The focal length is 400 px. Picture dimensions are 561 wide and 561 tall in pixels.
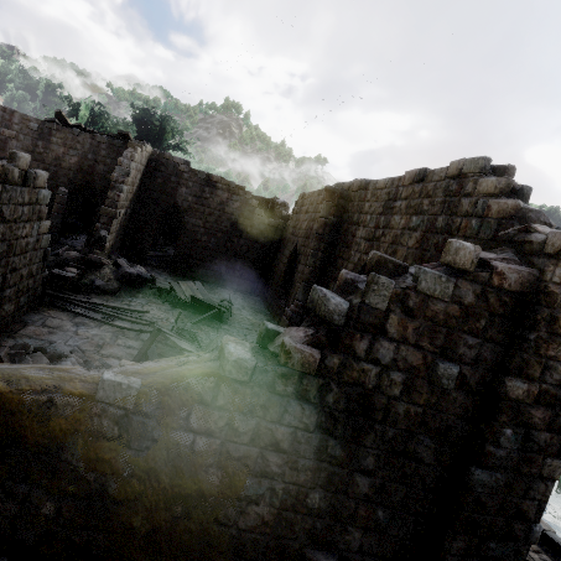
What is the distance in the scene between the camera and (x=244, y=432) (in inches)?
231

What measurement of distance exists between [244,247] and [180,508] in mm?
19992

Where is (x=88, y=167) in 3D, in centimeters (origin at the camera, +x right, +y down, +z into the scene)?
(-1148, -674, 2236)

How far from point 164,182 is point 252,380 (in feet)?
66.4

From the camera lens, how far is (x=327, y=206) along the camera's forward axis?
15.4m

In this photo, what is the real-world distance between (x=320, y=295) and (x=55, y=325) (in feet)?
27.5

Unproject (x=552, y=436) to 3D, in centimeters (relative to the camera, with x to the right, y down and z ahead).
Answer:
(401, 228, 643)

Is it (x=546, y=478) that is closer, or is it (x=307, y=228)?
(x=546, y=478)

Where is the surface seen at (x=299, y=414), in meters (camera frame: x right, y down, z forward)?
(0.25, 1.93, 6.00)

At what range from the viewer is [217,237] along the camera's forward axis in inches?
970

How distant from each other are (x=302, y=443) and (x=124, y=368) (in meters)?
2.86

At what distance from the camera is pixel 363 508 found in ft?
21.2

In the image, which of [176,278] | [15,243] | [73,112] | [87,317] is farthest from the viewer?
[73,112]

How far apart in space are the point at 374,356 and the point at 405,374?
570 mm

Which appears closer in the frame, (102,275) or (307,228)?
(102,275)

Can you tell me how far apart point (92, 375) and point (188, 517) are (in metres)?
2.45

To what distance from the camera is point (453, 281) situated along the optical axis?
19.7ft

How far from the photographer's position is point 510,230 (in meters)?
6.85

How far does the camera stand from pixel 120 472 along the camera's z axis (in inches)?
218

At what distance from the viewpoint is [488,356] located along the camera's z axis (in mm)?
6346

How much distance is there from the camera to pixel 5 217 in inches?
307

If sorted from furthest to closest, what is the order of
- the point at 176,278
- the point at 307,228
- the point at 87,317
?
the point at 176,278
the point at 307,228
the point at 87,317

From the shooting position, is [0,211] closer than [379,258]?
No
